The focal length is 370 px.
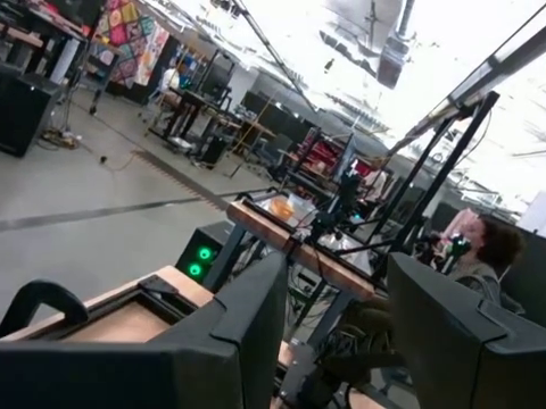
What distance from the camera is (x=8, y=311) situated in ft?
1.792

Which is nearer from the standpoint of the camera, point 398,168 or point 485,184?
point 485,184

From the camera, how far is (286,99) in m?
5.546

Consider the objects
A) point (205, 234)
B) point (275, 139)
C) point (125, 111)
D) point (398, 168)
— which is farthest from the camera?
point (125, 111)

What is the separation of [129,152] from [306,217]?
10.856ft

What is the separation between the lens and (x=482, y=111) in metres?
1.515

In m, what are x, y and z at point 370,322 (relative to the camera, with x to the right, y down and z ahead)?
(0.162, 0.196, 0.596)

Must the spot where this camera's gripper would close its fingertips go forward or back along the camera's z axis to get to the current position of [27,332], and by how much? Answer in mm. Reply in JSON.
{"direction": "forward", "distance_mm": 389}

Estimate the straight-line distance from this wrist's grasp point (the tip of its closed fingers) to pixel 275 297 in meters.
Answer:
0.034

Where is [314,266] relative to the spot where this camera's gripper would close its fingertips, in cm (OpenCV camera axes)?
(16.6, 25.6, 152.3)

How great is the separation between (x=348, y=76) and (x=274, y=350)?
5.552 m

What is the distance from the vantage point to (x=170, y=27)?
5.714 m

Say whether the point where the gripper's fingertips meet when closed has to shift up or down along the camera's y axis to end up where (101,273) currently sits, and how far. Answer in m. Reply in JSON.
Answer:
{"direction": "down", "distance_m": 0.388}

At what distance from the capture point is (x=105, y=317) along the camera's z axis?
0.609 metres

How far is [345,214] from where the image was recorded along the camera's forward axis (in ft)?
5.793

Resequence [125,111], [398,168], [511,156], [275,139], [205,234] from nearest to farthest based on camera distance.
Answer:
1. [205,234]
2. [511,156]
3. [398,168]
4. [275,139]
5. [125,111]

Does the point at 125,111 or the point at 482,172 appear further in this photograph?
the point at 125,111

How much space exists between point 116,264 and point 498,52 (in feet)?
9.239

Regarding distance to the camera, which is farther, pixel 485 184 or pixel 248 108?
pixel 248 108

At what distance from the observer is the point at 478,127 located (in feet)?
5.028

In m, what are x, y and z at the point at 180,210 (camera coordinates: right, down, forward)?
(-0.932, 0.065, 3.853)

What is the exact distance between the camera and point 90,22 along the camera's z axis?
374.3cm

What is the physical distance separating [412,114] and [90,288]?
451.3cm

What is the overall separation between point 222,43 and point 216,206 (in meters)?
2.635

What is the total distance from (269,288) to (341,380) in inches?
24.26

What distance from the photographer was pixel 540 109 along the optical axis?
12.287 ft

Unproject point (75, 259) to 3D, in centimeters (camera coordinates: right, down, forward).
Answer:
(-115.4, 32.6, 227.0)
